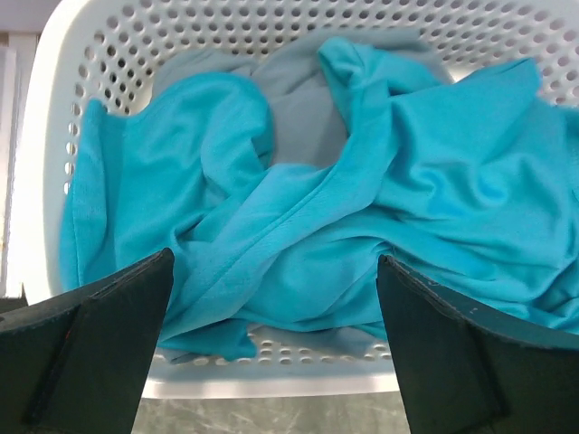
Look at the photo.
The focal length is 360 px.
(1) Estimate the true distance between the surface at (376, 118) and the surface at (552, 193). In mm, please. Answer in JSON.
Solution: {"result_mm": 123}
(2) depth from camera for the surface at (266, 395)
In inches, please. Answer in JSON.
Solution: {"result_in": 6.8}
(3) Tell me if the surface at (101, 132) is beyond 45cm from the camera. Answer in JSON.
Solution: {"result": false}
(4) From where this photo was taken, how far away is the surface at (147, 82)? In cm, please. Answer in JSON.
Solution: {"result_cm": 25.7}
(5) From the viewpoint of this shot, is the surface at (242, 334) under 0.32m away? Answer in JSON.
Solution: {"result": true}
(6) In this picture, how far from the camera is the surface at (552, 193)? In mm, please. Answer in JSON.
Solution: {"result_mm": 214}
